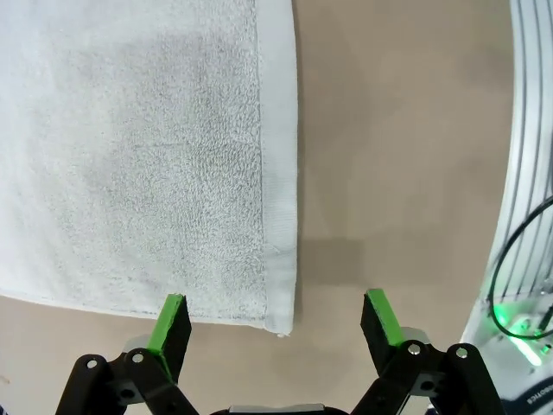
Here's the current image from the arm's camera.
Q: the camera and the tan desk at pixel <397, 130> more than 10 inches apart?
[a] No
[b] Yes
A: [a]
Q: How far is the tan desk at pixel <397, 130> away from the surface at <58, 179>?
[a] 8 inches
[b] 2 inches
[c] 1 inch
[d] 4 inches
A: [a]
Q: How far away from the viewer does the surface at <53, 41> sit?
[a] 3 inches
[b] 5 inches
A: [b]
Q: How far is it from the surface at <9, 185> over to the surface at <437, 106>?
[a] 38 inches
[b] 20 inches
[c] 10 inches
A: [c]
